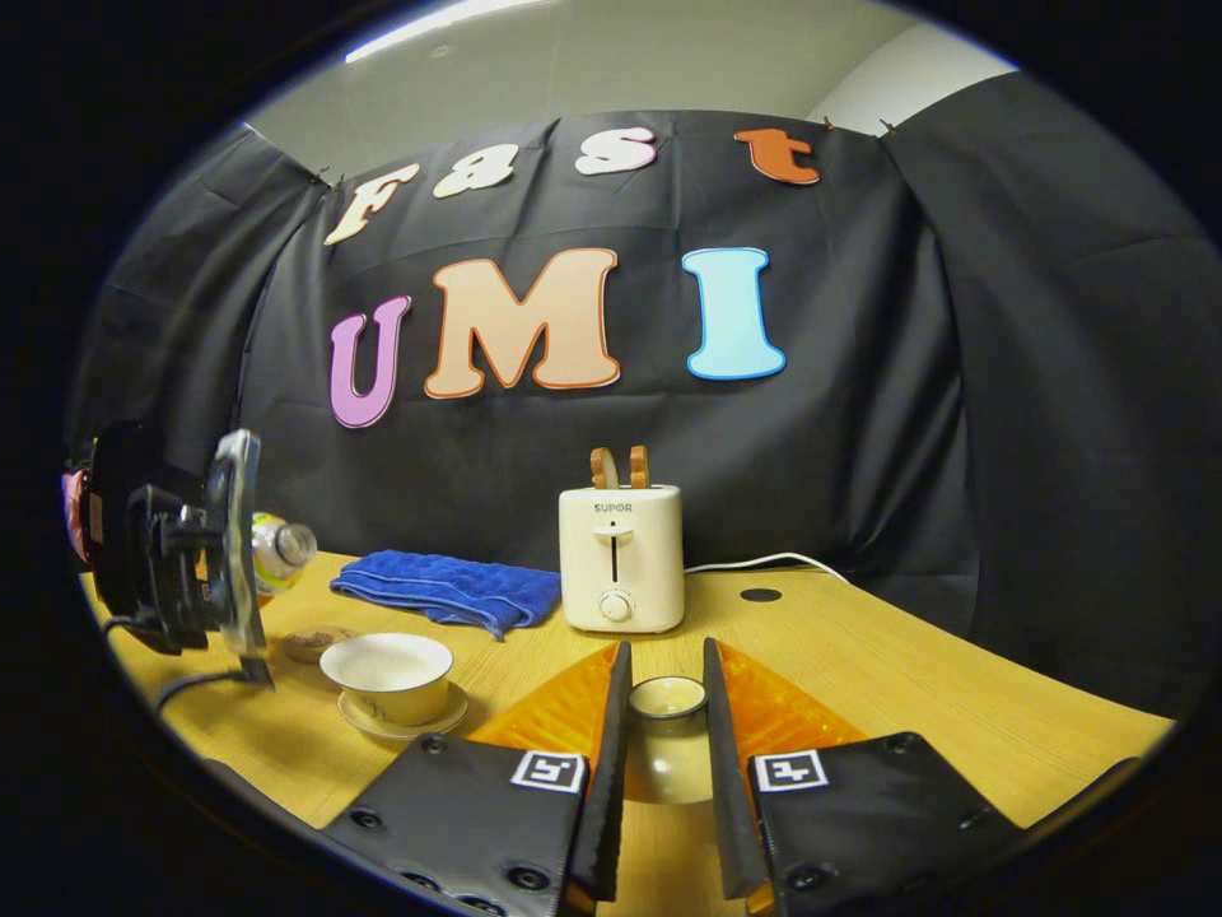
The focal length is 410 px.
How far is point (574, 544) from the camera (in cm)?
41.3
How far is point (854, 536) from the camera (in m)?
0.691
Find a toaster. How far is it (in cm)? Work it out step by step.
Location: (621, 557)
Edge pixels: (558, 541), (681, 541)
Apparent size = 681 − 558 = 123 px
Physical size ≈ 13.2 cm
Distance = focal length × physical size ÷ apparent size = 410 × 13.2 ÷ 123 = 44.0 cm
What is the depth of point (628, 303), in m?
0.708
